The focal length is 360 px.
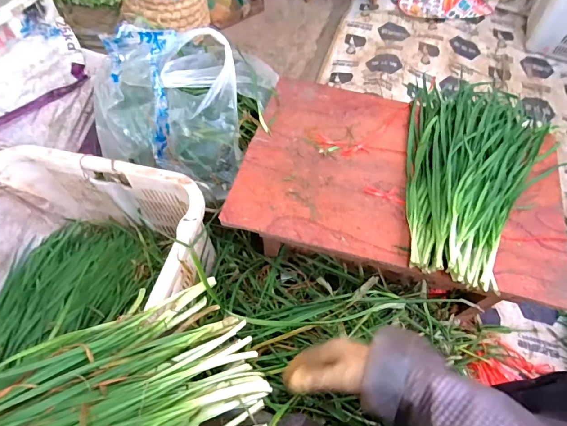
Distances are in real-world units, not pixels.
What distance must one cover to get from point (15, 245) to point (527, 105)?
4.864ft

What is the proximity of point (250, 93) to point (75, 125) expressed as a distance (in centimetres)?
59.2

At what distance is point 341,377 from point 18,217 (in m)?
0.748

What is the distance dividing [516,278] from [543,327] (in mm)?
402

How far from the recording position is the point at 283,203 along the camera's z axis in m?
0.639

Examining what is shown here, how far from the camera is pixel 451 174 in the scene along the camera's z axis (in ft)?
1.947

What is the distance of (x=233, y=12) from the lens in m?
1.406

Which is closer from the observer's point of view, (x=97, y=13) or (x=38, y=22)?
(x=38, y=22)

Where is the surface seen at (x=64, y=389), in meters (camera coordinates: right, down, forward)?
(-0.203, 0.164, 0.343)

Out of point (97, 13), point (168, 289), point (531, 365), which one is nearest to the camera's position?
point (168, 289)

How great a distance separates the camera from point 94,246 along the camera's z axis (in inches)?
33.57

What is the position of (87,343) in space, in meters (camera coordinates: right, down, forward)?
(-0.201, 0.134, 0.378)

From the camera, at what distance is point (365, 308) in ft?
2.168

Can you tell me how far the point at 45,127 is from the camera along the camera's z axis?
1.015 m

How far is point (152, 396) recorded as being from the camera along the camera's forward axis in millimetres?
332

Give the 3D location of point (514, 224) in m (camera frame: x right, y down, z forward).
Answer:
(0.404, 0.021, 0.604)

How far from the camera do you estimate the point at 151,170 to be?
0.691m

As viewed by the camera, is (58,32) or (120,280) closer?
(120,280)

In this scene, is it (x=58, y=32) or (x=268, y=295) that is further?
(x=58, y=32)

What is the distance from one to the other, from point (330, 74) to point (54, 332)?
105.5 cm

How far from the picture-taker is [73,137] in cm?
106.4

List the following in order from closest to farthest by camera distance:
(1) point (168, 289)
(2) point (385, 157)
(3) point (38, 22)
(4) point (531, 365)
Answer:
(1) point (168, 289)
(2) point (385, 157)
(4) point (531, 365)
(3) point (38, 22)

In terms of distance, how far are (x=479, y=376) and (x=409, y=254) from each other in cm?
37.9
